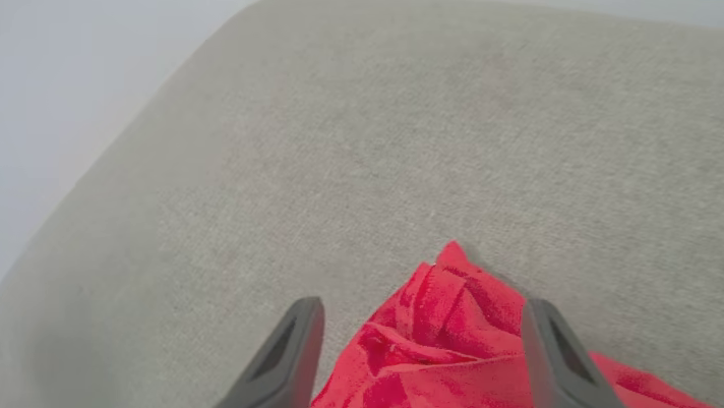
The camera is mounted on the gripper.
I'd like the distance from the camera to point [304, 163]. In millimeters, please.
It's about 382mm away.

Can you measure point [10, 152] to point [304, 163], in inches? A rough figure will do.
I get 29in.

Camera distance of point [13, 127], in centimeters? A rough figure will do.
The depth is 88cm.

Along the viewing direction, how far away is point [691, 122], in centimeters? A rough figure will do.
About 26cm from the camera.

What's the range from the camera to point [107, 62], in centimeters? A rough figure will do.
Point [107, 62] sits about 94cm away.

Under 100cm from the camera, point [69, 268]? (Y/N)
Y

